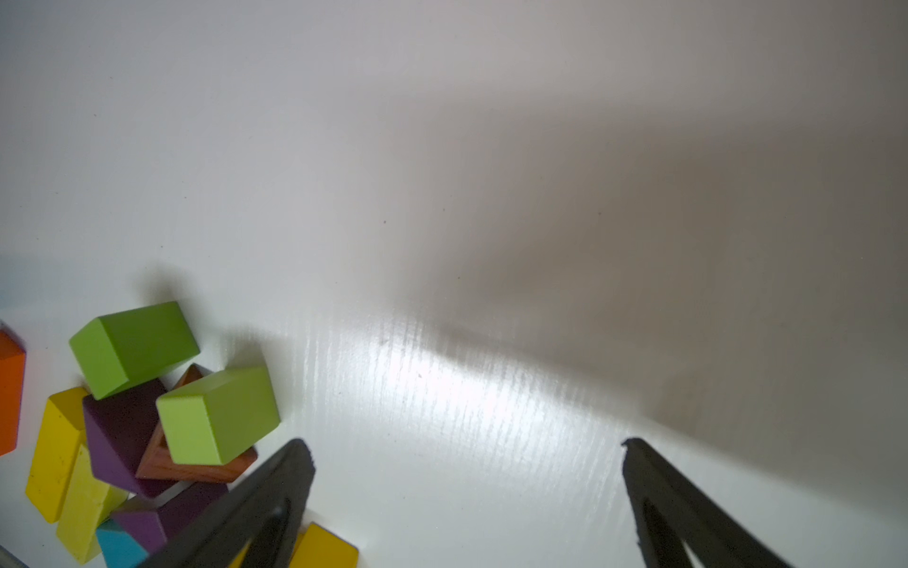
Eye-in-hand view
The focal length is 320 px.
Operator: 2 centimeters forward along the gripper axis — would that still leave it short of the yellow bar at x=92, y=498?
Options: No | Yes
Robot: Yes
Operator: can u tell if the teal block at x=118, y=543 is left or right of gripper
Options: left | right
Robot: left
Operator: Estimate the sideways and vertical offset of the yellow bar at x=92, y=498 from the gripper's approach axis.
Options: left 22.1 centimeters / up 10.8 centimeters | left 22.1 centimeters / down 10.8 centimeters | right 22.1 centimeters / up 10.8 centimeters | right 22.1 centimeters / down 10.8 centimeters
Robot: left 22.1 centimeters / down 10.8 centimeters
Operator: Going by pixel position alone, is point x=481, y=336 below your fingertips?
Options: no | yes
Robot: no
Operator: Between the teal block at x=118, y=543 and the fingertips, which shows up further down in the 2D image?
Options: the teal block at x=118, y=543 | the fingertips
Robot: the teal block at x=118, y=543
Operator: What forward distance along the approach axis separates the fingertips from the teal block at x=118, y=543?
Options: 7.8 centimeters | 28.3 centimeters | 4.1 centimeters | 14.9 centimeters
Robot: 4.1 centimeters
